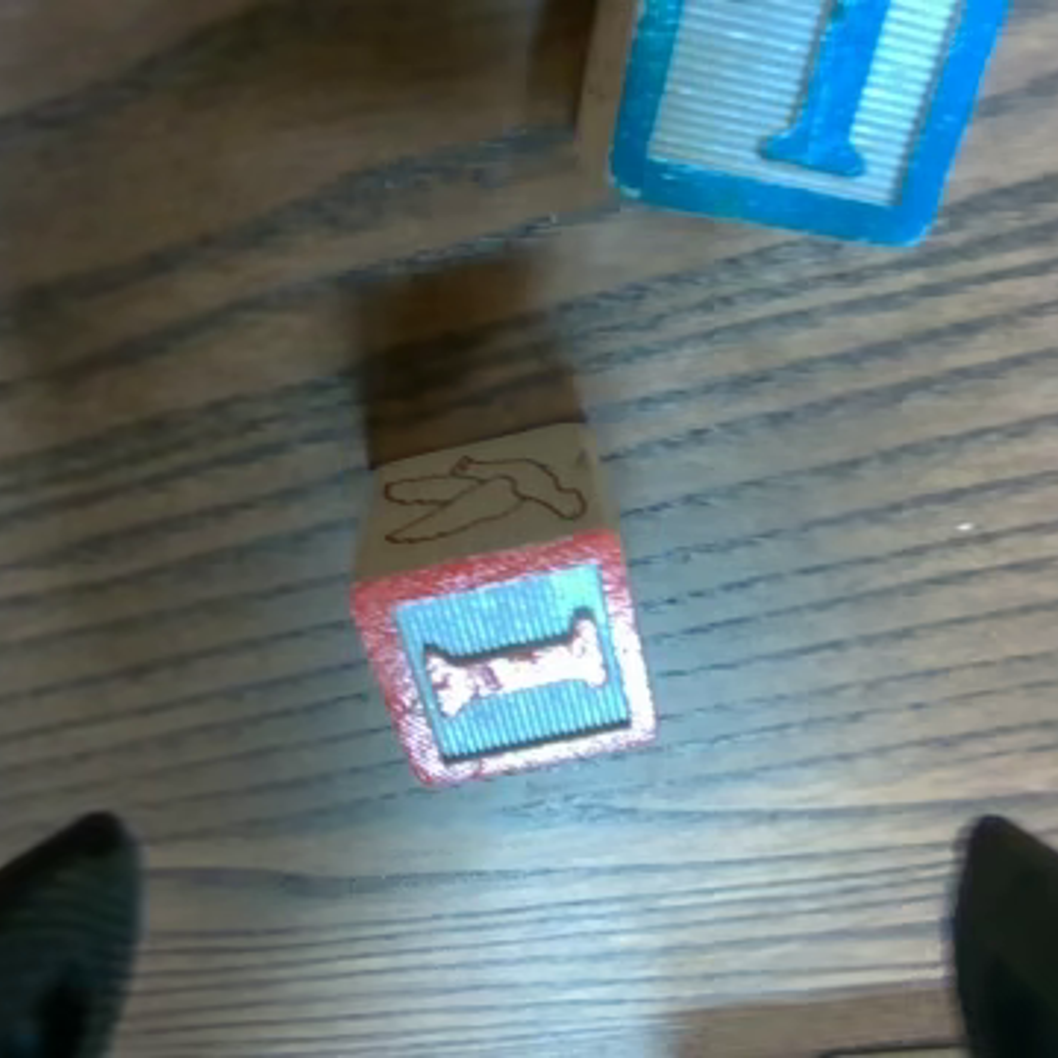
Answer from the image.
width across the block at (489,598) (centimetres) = 3
